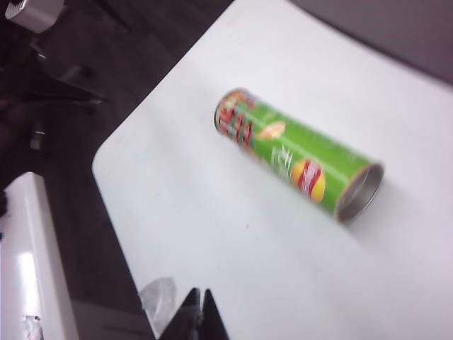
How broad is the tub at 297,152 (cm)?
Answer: Around 6.2 cm across.
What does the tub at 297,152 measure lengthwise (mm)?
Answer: About 215 mm.
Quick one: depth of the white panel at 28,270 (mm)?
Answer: It's 474 mm away.
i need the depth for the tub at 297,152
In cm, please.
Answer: It's roughly 33.1 cm from the lens.
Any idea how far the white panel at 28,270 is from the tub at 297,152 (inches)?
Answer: The distance is about 16.8 in.
